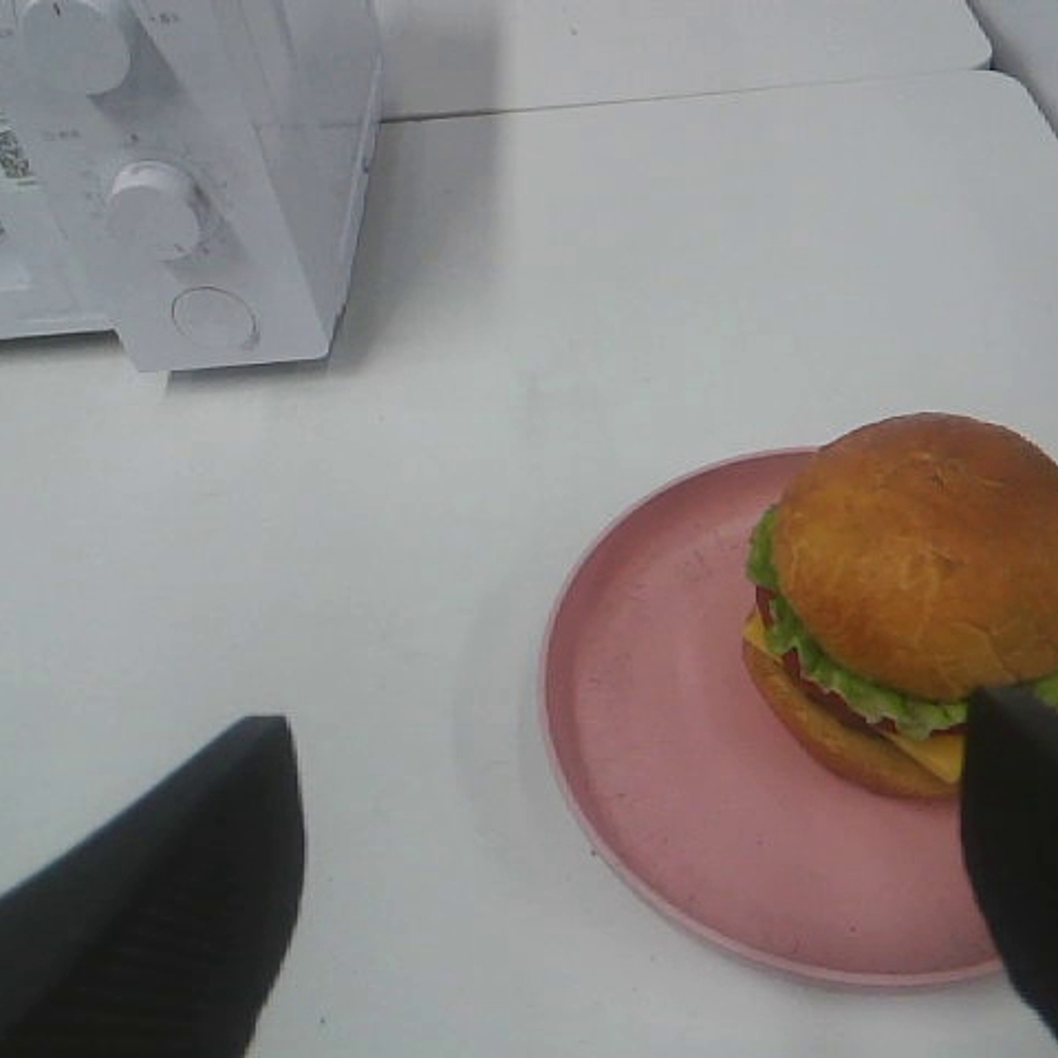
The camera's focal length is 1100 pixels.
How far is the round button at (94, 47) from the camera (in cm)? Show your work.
Actual span ≈ 3.8 cm
Opposite edges: (23, 47), (133, 47)
Span in the image = 133 - 23 = 110 px
Depth = focal length * actual span / span in the image = 1100 * 3.8 / 110 = 38.0 cm
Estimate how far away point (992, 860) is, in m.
0.113
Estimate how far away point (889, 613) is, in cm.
32.4
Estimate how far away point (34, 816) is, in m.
0.395
